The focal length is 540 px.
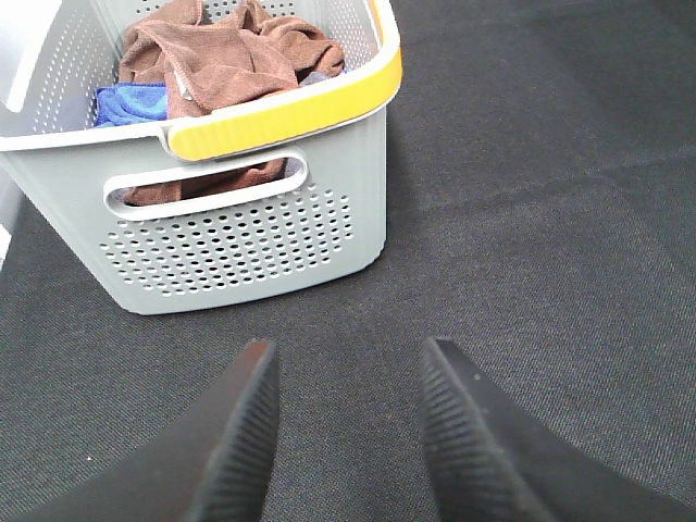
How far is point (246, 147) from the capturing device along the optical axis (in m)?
0.297

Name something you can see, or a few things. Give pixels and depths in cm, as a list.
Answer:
- brown towel (216, 53): 50.7 cm
- basket (239, 245): 37.1 cm

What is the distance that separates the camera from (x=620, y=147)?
518 millimetres

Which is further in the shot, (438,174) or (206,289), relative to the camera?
(438,174)

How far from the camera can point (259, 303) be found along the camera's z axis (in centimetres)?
43.6

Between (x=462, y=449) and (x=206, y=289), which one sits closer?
(x=462, y=449)

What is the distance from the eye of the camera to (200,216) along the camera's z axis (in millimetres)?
342

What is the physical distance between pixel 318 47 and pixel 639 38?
38.4 cm

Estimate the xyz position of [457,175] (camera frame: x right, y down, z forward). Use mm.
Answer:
(106, -59, 513)

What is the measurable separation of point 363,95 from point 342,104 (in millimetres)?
14

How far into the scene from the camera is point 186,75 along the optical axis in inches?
17.60

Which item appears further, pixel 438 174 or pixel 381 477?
pixel 438 174

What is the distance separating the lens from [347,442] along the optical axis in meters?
0.358

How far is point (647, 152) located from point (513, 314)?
231 millimetres

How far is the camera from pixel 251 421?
93mm

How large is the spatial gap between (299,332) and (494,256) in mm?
173

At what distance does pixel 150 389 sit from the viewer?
39.5 cm

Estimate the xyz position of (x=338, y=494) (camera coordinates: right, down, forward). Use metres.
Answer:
(-0.005, 0.161, 0.338)
